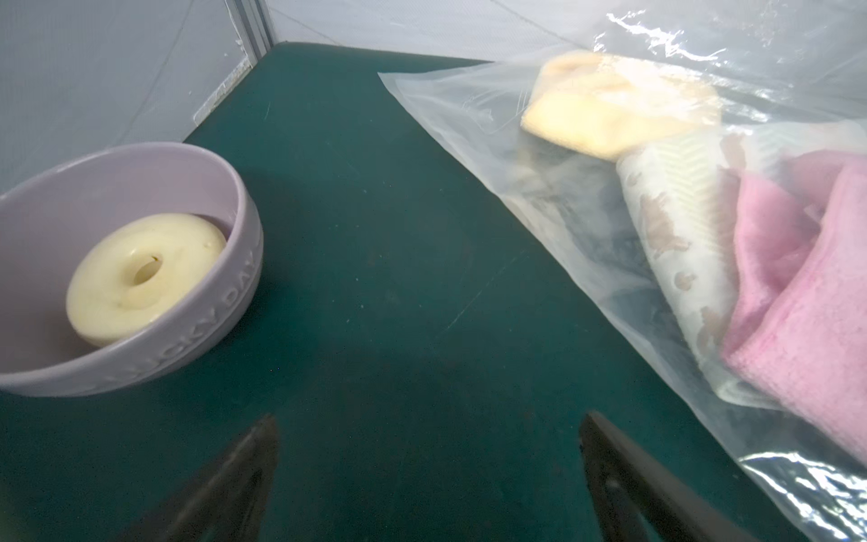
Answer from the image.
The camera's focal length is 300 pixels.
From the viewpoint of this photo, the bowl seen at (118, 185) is 16.9 centimetres away.
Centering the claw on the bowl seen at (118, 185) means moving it 17.4 centimetres to the left and 4.9 centimetres up.
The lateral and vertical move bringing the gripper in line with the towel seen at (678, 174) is 15.7 centimetres to the right and 5.0 centimetres up.
